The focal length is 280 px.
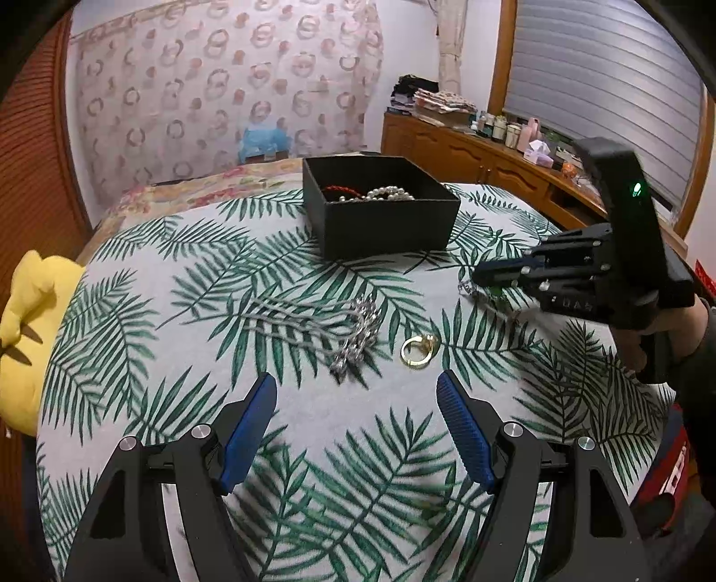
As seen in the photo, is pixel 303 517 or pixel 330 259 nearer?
pixel 303 517

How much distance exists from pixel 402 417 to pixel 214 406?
11.1cm

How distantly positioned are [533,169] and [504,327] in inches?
49.75

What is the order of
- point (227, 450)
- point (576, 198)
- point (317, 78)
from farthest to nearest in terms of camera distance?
point (317, 78) → point (576, 198) → point (227, 450)

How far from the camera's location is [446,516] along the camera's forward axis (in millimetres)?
108

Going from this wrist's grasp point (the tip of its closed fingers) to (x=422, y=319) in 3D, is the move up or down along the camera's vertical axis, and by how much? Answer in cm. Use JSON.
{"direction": "up", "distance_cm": 2.4}

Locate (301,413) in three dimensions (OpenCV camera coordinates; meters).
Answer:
(-0.032, 0.061, 0.145)

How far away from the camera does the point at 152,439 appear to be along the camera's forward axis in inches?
4.54

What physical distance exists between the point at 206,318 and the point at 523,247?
0.353 m

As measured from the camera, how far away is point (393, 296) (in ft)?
0.711

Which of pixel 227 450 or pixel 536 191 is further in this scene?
pixel 536 191

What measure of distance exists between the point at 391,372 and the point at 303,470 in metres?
0.081

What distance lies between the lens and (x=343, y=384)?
0.161 m

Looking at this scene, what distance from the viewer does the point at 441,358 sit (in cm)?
18.0

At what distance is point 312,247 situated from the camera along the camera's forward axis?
0.251 meters

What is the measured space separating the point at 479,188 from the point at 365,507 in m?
0.488

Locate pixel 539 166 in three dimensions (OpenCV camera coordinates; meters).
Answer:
(0.904, -0.686, 1.020)

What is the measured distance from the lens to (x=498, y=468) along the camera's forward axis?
2.37 inches

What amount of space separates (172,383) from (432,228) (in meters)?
0.247

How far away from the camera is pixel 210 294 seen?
0.201 m

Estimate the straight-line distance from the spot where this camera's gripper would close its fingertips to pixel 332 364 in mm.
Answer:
41

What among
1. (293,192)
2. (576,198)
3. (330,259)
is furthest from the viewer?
(576,198)

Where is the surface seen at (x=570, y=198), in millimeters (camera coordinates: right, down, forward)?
(1019, -508, 956)

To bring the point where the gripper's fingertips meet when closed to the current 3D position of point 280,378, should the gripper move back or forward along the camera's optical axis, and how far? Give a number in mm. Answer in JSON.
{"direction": "forward", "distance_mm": 28}

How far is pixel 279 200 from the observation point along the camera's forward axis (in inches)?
12.52

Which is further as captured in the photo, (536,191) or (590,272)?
(536,191)

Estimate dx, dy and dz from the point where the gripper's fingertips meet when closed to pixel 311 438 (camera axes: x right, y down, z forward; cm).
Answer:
(-2.5, 3.8, 0.5)
